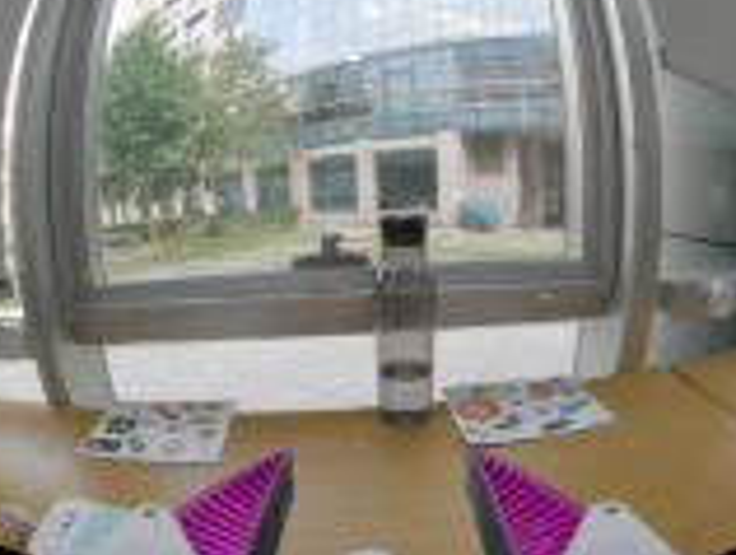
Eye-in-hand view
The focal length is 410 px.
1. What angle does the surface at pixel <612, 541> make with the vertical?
76°
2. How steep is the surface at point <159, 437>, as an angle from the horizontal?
1°
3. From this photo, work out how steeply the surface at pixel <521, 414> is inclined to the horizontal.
1°
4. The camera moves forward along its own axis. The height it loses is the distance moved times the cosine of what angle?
78°
